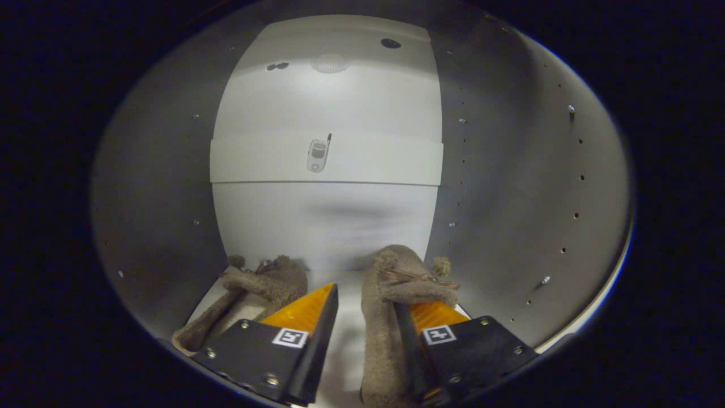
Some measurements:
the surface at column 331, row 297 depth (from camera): 12.0 centimeters
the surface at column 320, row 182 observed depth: 22.8 centimeters
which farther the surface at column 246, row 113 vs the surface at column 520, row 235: the surface at column 246, row 113
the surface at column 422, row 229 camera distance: 28.2 centimeters
